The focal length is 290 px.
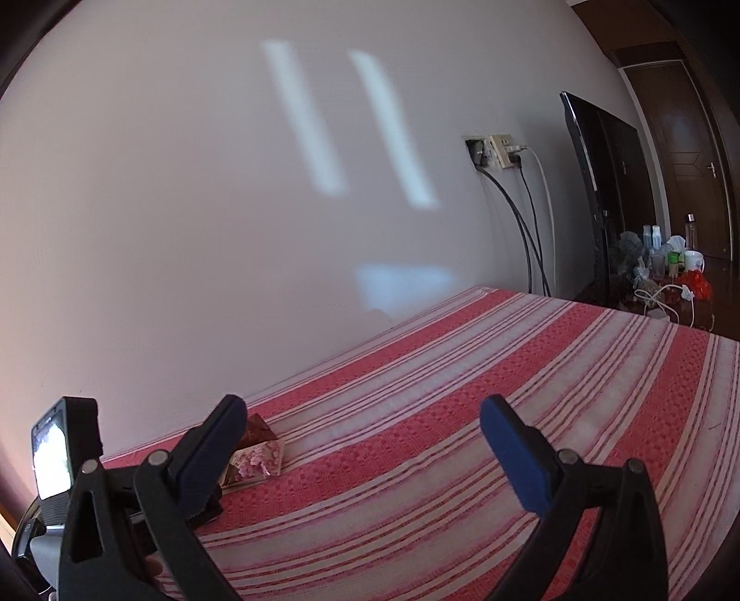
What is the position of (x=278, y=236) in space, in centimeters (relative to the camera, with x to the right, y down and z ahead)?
(-12.9, -12.1, 40.9)

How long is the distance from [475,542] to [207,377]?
1.409 feet

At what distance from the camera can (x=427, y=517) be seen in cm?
15.7

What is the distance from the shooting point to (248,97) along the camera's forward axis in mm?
339

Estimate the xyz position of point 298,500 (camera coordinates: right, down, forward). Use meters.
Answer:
(-0.056, 0.160, 0.204)

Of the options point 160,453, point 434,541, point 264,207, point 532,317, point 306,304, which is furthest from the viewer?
point 306,304

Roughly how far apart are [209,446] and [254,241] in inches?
14.83

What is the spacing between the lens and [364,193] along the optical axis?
445 millimetres

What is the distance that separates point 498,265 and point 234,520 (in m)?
0.642

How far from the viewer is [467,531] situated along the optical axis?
0.440 feet

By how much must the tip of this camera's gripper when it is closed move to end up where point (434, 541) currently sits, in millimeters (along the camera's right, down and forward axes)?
(45, 110, 7)

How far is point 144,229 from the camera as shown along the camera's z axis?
0.327 metres

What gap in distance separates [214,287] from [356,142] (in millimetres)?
333

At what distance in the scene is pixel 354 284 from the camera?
467 millimetres

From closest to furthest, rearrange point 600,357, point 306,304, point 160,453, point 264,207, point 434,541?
point 160,453, point 434,541, point 600,357, point 264,207, point 306,304

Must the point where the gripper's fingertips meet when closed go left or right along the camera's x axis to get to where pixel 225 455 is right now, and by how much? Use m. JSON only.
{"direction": "left", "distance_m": 0.048}

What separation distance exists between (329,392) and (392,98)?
1.746ft

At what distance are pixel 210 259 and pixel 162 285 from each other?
90 millimetres

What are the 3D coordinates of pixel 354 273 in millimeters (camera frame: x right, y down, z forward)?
(-16, -69, 463)

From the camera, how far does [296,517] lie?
186 millimetres

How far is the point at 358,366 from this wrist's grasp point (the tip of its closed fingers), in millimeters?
285

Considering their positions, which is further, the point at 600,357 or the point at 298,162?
the point at 298,162

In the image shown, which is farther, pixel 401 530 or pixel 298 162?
pixel 298 162

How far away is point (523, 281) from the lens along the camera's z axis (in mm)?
615

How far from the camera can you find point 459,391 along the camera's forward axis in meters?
0.277

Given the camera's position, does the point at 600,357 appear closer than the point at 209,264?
Yes

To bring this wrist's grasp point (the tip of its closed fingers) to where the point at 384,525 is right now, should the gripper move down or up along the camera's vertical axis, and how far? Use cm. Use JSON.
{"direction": "down", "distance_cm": 11.3}
